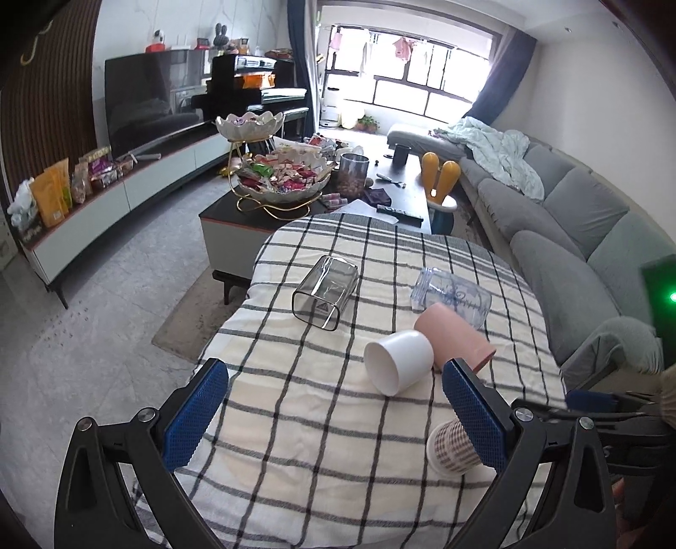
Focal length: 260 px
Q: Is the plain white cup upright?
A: No, lying on its side
Q: Work out how far the spot at pixel x=214, y=494 is from the camera's viewpoint. No need to be exact.
A: 177 millimetres
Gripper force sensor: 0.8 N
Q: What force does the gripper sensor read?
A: The gripper force sensor reads 0.8 N.
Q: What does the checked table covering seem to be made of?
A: It seems to be made of fabric.
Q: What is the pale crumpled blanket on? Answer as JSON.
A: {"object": "blanket", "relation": "on", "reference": "grey sofa"}
